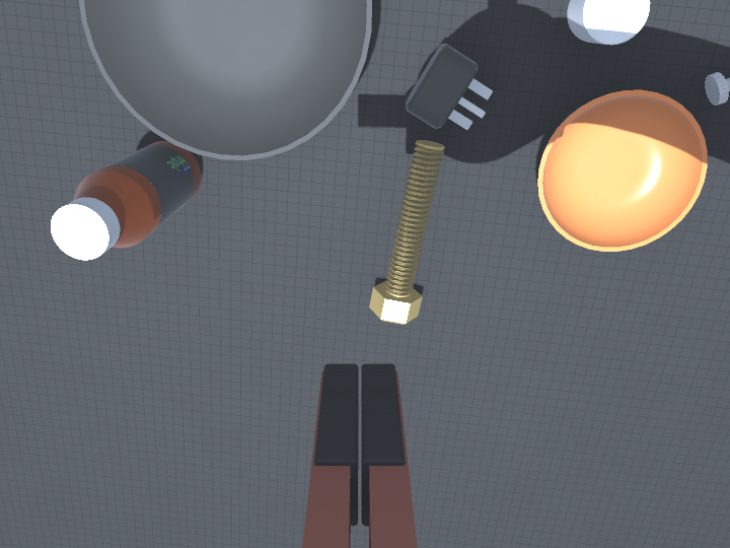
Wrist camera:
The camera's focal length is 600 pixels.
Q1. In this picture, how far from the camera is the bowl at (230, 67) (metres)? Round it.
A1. 0.39

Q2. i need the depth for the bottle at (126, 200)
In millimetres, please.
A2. 323

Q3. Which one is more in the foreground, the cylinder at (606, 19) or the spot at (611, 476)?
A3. cylinder at (606, 19)

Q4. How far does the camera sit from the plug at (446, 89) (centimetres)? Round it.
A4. 35

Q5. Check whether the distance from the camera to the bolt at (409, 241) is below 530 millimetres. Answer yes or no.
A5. Yes.

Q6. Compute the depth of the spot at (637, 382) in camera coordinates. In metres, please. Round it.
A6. 0.46

